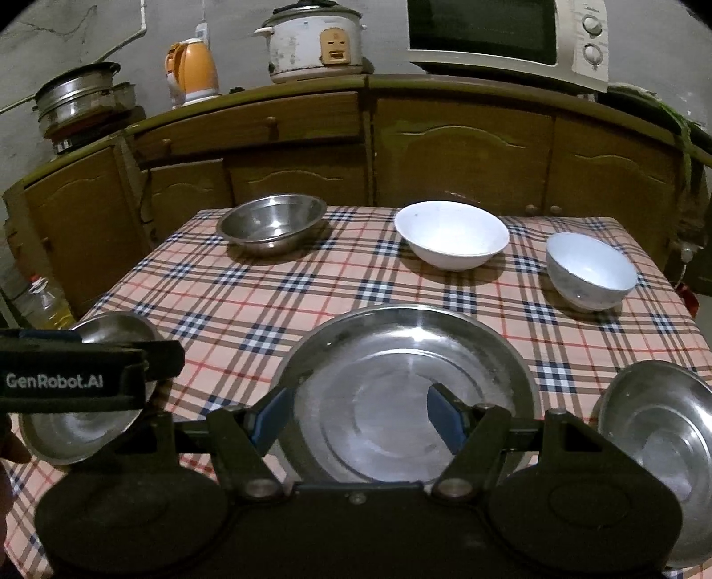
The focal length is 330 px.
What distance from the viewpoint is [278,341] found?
13.60 inches

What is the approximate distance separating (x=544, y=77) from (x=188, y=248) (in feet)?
2.680

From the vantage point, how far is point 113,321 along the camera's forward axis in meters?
0.344

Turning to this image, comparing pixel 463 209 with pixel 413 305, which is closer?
pixel 413 305

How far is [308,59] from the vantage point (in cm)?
67.9

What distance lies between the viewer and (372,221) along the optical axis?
1.800 ft

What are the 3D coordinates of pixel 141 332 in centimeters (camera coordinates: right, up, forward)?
(-25.5, -2.4, 33.4)

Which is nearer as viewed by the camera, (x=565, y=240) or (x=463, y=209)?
(x=565, y=240)

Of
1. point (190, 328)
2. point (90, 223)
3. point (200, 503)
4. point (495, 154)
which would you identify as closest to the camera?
point (200, 503)

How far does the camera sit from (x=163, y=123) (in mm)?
721

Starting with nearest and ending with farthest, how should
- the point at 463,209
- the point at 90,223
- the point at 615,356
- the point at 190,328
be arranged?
1. the point at 615,356
2. the point at 190,328
3. the point at 463,209
4. the point at 90,223

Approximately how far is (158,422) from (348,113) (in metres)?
0.697

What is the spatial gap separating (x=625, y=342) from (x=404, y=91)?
0.598 m

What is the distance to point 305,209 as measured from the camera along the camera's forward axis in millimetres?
512

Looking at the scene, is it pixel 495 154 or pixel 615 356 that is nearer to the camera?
pixel 615 356

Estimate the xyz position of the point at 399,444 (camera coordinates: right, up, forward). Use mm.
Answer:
(33, -103, 244)

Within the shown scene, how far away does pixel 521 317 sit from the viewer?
1.158 feet

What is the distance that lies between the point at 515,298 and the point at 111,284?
4.170 feet

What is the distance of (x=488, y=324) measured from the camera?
0.348 m

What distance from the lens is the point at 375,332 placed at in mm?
327

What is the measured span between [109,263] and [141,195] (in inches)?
10.98

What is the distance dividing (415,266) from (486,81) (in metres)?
0.438

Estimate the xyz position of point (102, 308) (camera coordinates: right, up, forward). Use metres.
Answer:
(-0.383, 0.006, 0.392)
